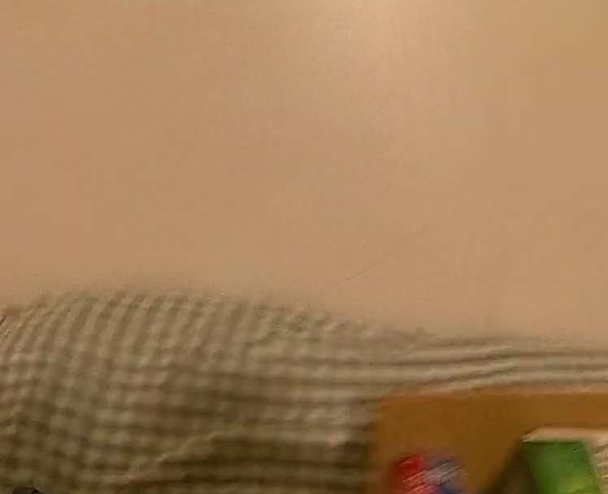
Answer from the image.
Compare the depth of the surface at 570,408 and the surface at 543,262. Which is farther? The surface at 543,262.
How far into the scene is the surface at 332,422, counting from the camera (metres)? 0.386 meters.
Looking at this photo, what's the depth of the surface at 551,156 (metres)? 0.435 meters.
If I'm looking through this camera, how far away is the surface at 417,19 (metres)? 0.399 meters.
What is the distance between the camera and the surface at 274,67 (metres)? 0.421 meters.
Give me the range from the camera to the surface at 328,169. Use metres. 0.452 meters.
